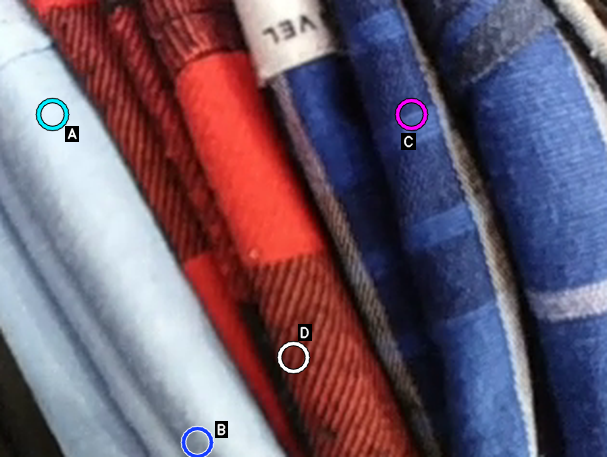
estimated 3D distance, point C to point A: 0.044 meters
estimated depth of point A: 0.079 meters
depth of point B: 0.076 meters
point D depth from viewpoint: 0.075 meters
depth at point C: 0.068 meters
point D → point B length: 0.016 meters
